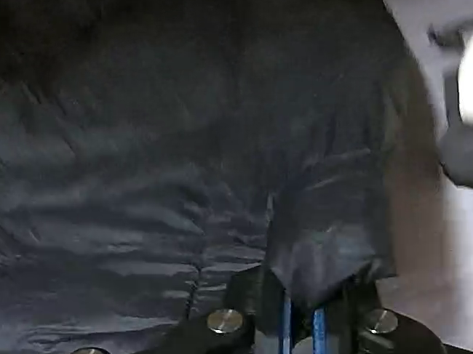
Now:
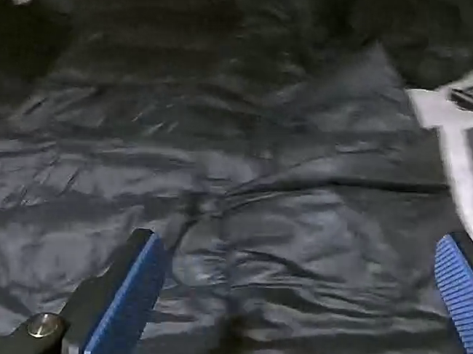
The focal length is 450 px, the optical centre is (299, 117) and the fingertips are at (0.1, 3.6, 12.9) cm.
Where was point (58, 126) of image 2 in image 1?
[39, 107]
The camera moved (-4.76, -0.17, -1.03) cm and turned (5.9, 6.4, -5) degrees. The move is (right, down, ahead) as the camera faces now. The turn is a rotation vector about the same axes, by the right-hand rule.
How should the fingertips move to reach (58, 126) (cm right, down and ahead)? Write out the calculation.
Same point in image 1: (39, 107)
Lens distortion: too large to triangulate
Depth by eye ≈ 27.0 cm
Right of the camera ≈ -16.1 cm
Down from the camera ≈ 0.6 cm
Offset = (right, down, depth) - fingertips = (-16.1, 0.6, 27.0) - (0.1, 3.6, 12.9) = (-16.2, -3.0, 14.1) cm
Would closing now pinch that exact spot? no
